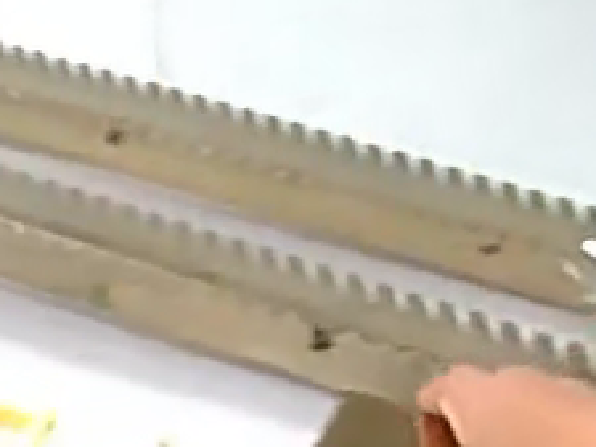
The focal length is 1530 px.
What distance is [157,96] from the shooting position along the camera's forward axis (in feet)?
2.554

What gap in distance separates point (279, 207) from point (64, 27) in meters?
0.270

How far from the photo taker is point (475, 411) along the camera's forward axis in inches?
20.34

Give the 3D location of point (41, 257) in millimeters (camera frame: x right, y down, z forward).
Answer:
(-114, 15, 675)

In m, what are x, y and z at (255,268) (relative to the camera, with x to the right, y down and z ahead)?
(-0.019, 0.019, 0.667)

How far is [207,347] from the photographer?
0.652 meters

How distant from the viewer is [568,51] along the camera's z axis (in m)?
0.972

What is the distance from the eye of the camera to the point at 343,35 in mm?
1033

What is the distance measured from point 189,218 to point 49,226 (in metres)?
0.063

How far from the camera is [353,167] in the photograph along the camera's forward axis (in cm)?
74.7

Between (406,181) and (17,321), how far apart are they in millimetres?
201

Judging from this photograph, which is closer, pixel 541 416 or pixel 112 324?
pixel 541 416

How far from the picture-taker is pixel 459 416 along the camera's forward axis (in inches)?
20.66

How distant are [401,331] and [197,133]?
170mm

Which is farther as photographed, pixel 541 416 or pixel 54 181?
pixel 54 181

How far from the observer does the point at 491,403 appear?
0.514 m

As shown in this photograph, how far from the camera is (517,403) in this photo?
0.504m

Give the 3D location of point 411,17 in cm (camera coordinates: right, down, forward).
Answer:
(7.4, -13.6, 101.8)

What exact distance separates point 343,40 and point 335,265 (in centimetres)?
38.8

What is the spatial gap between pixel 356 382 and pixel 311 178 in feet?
0.482
